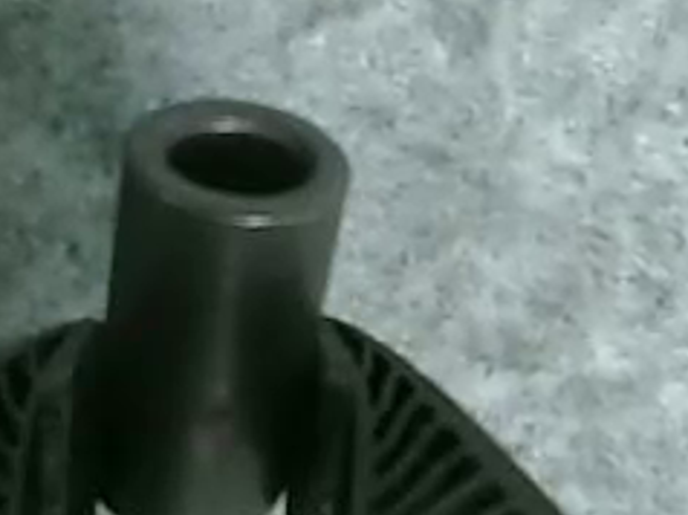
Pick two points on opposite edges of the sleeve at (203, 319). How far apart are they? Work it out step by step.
Actual size ≈ 1.9 cm
Edge pixels: (107, 306), (319, 336)
Apparent size = sqrt((319 - 107)^2 + (336 - 306)^2) = 214 px
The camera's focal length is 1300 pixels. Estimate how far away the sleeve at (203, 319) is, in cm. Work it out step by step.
Depth = focal length * actual size / apparent size = 1300 * 1.9 / 214 = 11.5 cm
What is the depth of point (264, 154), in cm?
11.8
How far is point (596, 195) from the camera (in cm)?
16.5
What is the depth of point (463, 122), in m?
0.164
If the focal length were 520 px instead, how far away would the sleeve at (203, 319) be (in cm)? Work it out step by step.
Depth = focal length * actual size / apparent size = 520 * 1.9 / 214 = 4.6 cm
